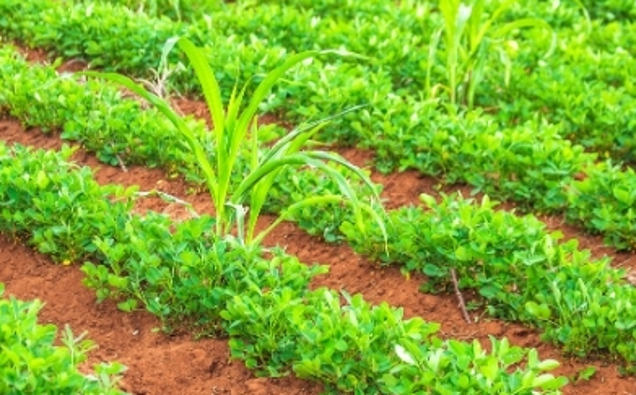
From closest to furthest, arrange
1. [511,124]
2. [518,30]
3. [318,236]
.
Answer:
[318,236], [511,124], [518,30]

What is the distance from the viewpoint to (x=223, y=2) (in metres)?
6.72

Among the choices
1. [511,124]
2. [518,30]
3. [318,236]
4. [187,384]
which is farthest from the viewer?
[518,30]

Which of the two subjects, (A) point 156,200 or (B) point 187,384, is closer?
(B) point 187,384

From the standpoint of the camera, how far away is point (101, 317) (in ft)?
13.1

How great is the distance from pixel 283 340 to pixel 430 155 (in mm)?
1588

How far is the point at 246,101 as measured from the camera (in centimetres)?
557

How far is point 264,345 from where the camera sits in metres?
3.83

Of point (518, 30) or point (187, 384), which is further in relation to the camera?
point (518, 30)

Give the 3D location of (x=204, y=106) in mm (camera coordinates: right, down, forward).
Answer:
(-569, -455, 5536)

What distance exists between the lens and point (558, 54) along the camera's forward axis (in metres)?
6.47

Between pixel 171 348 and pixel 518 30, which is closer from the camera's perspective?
pixel 171 348

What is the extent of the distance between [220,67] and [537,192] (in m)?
1.67

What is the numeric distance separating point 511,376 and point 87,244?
164 cm

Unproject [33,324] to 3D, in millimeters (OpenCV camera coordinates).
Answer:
(-923, 412, 3542)

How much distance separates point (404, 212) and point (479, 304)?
1.83 ft

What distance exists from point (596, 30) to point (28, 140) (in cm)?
366

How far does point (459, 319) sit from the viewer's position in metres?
4.26

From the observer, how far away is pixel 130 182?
477 centimetres

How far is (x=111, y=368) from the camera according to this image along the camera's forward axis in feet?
11.4

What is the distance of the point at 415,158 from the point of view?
512 cm

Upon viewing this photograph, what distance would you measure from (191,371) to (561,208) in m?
2.02

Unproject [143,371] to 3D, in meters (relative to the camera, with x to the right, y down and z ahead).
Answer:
(-0.60, 0.60, 3.77)
